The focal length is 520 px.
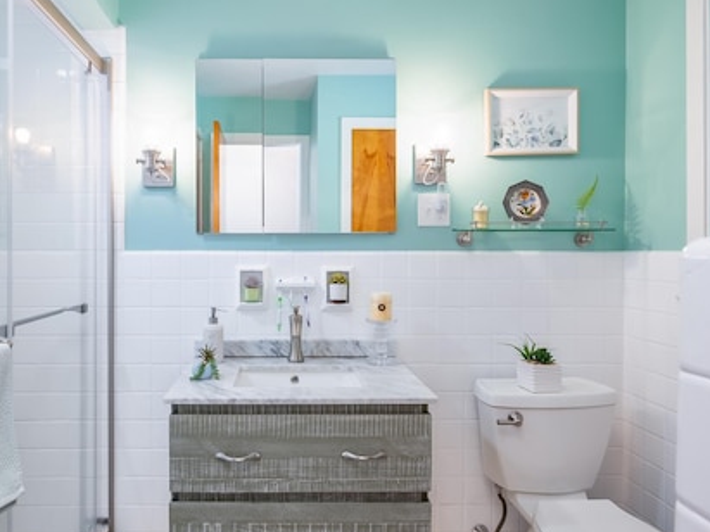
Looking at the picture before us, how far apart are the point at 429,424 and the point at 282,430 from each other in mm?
426

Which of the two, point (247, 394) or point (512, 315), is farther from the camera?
point (512, 315)

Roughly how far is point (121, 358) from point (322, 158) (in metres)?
1.10

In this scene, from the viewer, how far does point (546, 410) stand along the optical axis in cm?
188

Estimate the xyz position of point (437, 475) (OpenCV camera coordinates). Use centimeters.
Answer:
(31, 82, 208)

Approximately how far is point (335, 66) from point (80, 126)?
976 mm

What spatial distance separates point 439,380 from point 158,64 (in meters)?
1.65

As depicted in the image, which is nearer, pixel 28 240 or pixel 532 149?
pixel 28 240

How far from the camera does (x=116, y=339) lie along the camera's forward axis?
1.91m

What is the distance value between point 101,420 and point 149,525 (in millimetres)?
455

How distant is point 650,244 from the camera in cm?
205

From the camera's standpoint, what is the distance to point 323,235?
6.68 ft

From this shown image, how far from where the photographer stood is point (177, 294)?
195 cm

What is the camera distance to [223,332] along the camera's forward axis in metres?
1.94

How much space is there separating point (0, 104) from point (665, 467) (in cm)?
237

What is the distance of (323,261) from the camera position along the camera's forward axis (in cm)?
204

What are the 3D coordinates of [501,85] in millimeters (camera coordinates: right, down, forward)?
(562, -710, 2105)

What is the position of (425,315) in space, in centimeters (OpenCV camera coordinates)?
(27, 19, 208)

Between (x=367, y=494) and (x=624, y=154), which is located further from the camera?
(x=624, y=154)

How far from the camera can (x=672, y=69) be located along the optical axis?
6.36 ft

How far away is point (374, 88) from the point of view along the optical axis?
2.02 m
